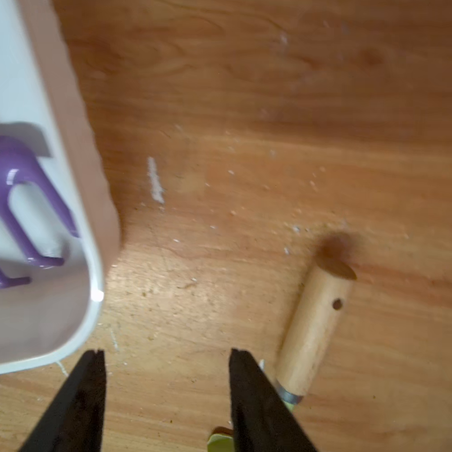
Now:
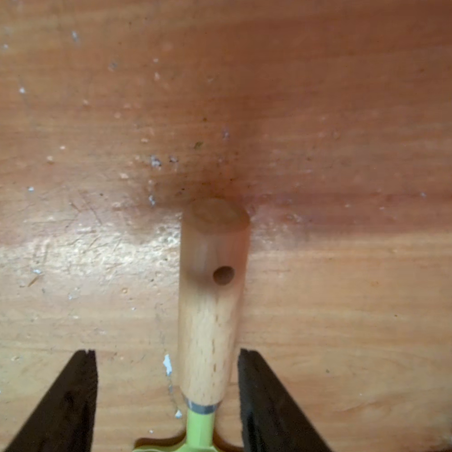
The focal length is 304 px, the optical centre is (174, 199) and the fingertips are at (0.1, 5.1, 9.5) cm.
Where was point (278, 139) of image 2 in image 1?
[373, 232]
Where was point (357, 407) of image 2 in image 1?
[390, 431]
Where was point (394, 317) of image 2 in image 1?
[427, 365]
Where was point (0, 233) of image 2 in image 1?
[180, 249]
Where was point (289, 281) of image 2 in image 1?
[361, 323]
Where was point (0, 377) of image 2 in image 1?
[131, 352]
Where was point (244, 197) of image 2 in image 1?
[344, 262]
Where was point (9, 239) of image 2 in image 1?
[184, 254]
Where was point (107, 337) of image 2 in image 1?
[224, 337]
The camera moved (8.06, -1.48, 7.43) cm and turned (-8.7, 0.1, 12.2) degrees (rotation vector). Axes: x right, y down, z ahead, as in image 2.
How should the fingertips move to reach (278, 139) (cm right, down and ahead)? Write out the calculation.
Match in image 1: (373, 232)
Lens distortion: small
Corrected for the turn = (373, 232) rotated by (8.7, -0.1, -12.2) degrees = (371, 143)
Shift in x = 371 − 278 = 93 px
Pixels from centre = 371 − 174 = 197 px
Depth = (focal length × move right − pixels from centre × move ahead) ÷ shift = (304 × 8.06 − 197 × 7.43) ÷ 93 = (2450.24 − 1463.71) ÷ 93 = 986.53 ÷ 93 = 10.6 cm
Right of the camera = (x − centre x) × depth ÷ focal length = (278 − 174) × 10.6 ÷ 304 = 3.6 cm
Down from the camera = (y − centre y) × depth ÷ focal length = (139 − 199) × 10.6 ÷ 304 = -2.1 cm
From the fingertips = (right, down, depth) − fingertips = (3.6, -2.1, 10.6) − (0.1, 5.1, 9.5) = (3.5, -7.2, 1.1) cm
Between the fingers? no
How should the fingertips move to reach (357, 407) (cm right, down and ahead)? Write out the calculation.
Match in image 1: (390, 431)
Lens distortion: small
Corrected for the turn = (390, 431) rotated by (8.7, -0.1, -12.2) degrees = (407, 321)
Shift in y = 321 − 407 = -86 px
Pixels from centre = 321 − 199 = 122 px
Depth = (focal length × move down − pixels from centre × move ahead) ÷ shift = (304 × (-1.48) − 122 × 7.43) ÷ (-86) = (-449.92 − 906.46) ÷ (-86) = -1356.38 ÷ (-86) = 15.8 cm
Right of the camera ≈ 9.5 cm
Down from the camera ≈ 10.1 cm
From the fingertips = (right, down, depth) − fingertips = (9.5, 10.1, 15.8) − (0.1, 5.1, 9.5) = (9.4, 5.0, 6.3) cm
Between the fingers? no
